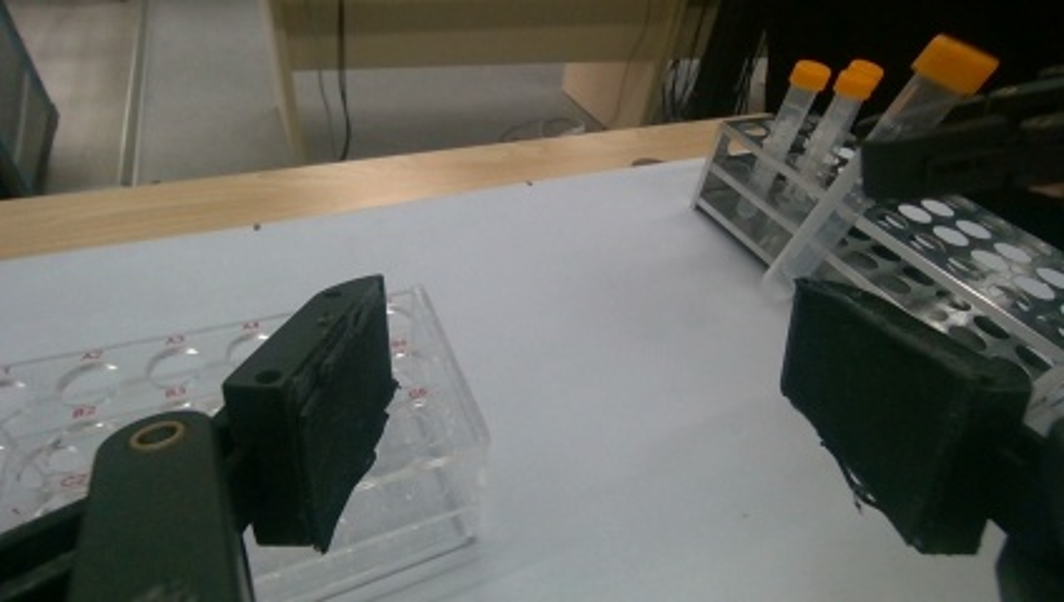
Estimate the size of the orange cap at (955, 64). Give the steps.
Actual span ≈ 1.9 cm
Edges: (928, 51), (984, 79)
Span in the image = √((984 - 928)² + (79 - 51)²) = 63 px
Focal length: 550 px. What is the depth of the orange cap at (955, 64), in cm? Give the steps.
Distance = focal length · actual span / span in the image = 550 · 1.9 / 63 = 16.6 cm
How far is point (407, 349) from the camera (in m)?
0.200
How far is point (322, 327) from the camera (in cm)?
7.9
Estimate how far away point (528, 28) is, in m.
1.524
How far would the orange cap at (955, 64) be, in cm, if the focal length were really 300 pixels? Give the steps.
Distance = focal length · actual span / span in the image = 300 · 1.9 / 63 = 9.0 cm
